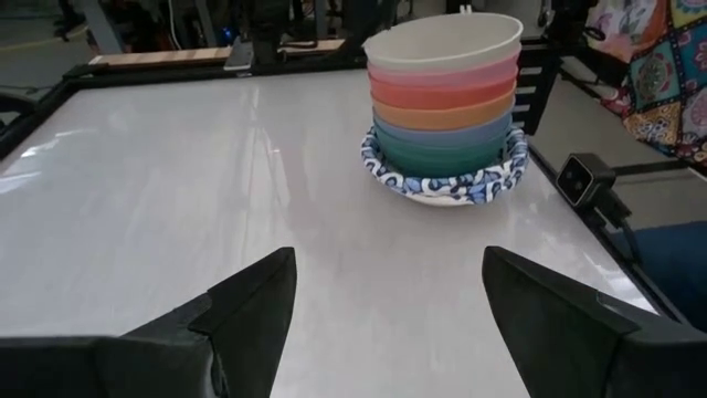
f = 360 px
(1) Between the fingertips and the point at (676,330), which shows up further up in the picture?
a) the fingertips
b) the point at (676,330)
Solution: a
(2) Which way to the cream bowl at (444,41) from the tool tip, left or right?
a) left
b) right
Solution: b
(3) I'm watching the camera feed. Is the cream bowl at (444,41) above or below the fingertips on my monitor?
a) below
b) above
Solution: b
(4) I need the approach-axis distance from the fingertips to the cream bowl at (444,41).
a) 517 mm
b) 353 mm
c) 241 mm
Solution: b
